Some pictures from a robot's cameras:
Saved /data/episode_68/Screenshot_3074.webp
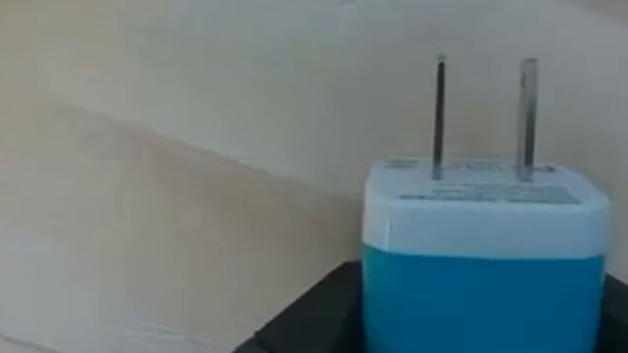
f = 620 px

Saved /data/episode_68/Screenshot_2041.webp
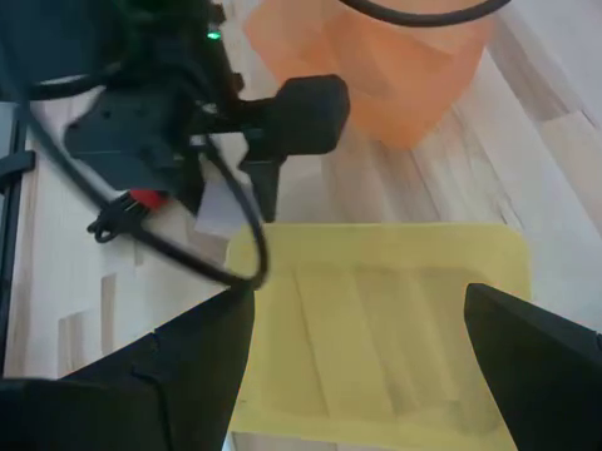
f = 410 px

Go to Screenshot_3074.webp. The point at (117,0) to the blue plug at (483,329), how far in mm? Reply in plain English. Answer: A straight line from the point at (117,0) to the blue plug at (483,329) would be 77 mm long.
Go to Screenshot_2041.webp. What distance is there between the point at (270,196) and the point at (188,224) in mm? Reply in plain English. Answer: distance from the point at (270,196) to the point at (188,224) is roughly 125 mm
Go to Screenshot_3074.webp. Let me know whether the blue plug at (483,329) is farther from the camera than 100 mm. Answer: No.
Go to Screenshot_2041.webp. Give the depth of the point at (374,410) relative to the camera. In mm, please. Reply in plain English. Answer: The depth of the point at (374,410) is 272 mm.
